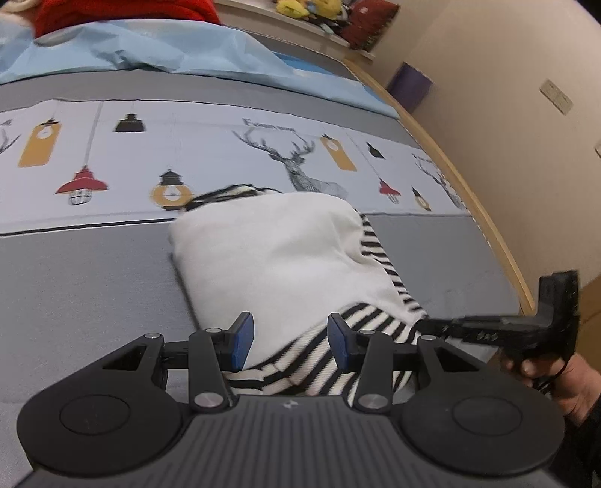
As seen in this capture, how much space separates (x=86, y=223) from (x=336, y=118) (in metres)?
0.70

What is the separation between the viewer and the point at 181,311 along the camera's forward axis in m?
0.27

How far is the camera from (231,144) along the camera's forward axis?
0.47 metres

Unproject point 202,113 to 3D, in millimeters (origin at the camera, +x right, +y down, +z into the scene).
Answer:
(-181, -273, 485)

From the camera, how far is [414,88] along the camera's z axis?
118.2cm

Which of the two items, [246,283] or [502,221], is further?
[502,221]

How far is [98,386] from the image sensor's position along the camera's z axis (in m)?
0.05

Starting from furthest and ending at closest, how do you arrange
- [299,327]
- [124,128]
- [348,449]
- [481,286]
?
[481,286] > [124,128] > [299,327] > [348,449]

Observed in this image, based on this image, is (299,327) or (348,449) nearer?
(348,449)

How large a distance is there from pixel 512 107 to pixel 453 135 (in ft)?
1.21

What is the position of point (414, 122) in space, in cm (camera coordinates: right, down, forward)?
(51.8, -54.8, 101.8)

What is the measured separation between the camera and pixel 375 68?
127.9 cm

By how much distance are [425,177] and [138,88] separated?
0.82 meters

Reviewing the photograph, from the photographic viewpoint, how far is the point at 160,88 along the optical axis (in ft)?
1.59

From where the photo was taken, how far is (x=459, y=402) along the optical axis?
52mm

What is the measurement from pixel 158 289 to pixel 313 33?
1405 mm

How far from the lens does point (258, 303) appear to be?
0.22m
